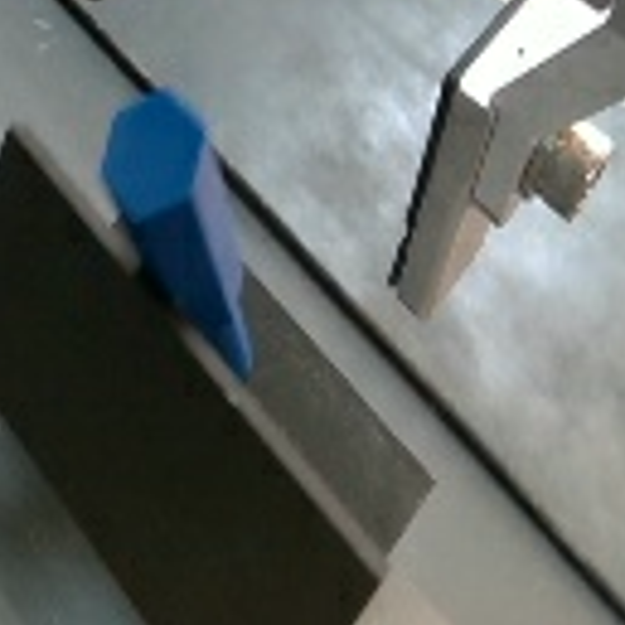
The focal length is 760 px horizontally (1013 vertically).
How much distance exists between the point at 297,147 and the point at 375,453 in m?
0.218

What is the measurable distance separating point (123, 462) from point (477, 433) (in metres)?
0.244

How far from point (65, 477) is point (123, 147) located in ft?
0.230

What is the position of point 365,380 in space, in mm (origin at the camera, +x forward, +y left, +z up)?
(363, -24, -23)

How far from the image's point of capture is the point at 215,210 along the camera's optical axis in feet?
0.531

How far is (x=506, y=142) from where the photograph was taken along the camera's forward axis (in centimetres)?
10.2

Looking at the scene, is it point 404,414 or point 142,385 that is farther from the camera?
point 404,414

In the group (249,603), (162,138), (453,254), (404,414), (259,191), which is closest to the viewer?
(453,254)

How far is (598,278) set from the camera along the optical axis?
424 millimetres

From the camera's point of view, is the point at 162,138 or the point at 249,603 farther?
the point at 249,603

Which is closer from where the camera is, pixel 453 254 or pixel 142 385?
pixel 453 254

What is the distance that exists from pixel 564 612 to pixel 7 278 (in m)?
0.256

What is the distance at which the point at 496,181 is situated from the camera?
4.15 inches

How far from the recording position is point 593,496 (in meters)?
0.384

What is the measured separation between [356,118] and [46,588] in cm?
31.4

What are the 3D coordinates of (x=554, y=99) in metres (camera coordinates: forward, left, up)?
(0.097, -0.029, 0.020)

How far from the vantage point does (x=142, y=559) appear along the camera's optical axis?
178 mm

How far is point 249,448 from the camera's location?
6.48 inches

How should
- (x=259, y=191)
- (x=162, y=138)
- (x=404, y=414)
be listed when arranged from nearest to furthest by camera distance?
(x=162, y=138)
(x=404, y=414)
(x=259, y=191)

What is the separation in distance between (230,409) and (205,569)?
2.9 cm

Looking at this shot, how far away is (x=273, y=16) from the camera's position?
456 millimetres

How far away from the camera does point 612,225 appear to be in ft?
1.433

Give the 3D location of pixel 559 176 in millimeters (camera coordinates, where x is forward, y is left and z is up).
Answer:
(101, -31, 13)
